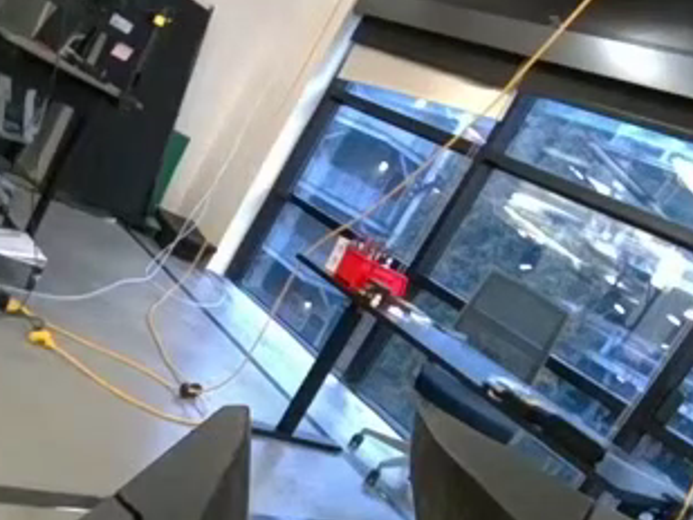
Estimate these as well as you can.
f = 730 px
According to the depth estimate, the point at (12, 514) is 1.72 metres from the camera.
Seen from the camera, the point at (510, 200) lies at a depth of 4.31 metres.
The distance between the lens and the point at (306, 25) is 5.17 metres.
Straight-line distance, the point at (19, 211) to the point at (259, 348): 1.56 metres.
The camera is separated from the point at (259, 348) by 4.28 metres.
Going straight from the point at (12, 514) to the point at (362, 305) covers 1.45 metres.
